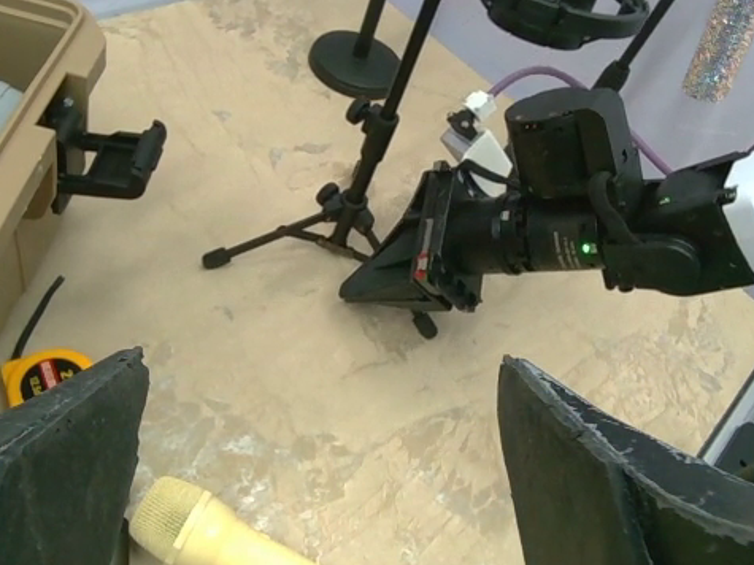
The way the tripod stand at (342, 211) must go, vertically in the frame, to land at the yellow tape measure at (34, 373) is down.
The correct sideways move for the gripper to line up with the cream microphone at (188, 529) is to the left.
versus the cream microphone at (188, 529), the tripod stand at (342, 211) in camera depth: farther
